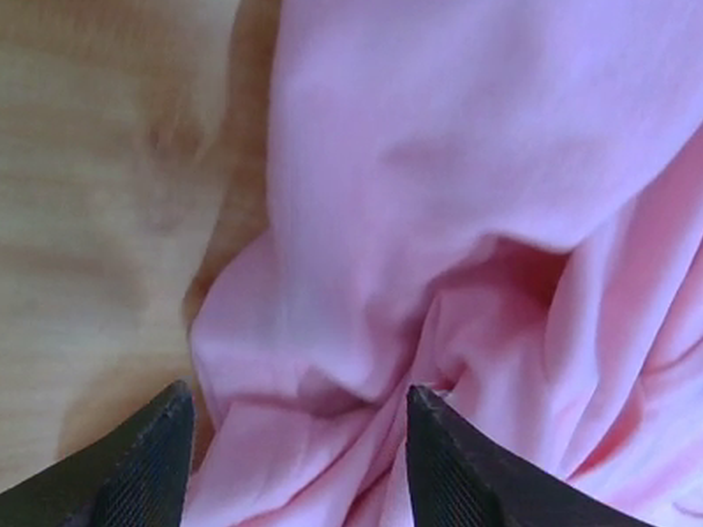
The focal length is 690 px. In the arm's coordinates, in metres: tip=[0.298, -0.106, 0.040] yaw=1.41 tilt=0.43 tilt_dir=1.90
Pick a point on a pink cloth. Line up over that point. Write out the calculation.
Pink cloth: pixel (562, 101)
Where the gripper would land: (260, 336)
Gap right in the picture ≈ 0.053 m
Gap up in the picture ≈ 0.060 m
Picture right, in the arm's axes = (cos(yaw), sin(yaw)) = (cos(1.41), sin(1.41)) = (0.160, 0.987)
Picture up, in the arm's axes = (-sin(yaw), cos(yaw)) = (-0.987, 0.160)
Move = gap right · picture right + gap up · picture up = 0.053 · (0.160, 0.987) + 0.060 · (-0.987, 0.160) = (-0.051, 0.062) m
New position = tip + move = (0.298, -0.106) + (-0.051, 0.062) = (0.247, -0.044) m
Length of the move = √((-0.051)² + 0.062²) = 0.080 m
Lined up already (within 0.02 m)? 0.080 ≥ 0.02, so no
